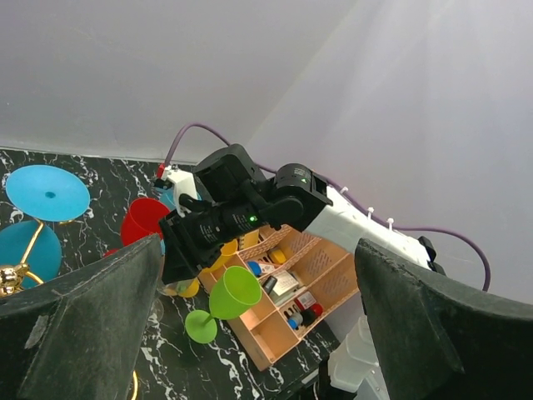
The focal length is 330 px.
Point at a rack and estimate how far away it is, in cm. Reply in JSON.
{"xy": [322, 267], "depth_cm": 91.0}
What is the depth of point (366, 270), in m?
0.13
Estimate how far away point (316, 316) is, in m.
0.89
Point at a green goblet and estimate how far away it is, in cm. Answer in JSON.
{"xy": [236, 292], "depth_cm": 62.6}
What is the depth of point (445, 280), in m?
0.09
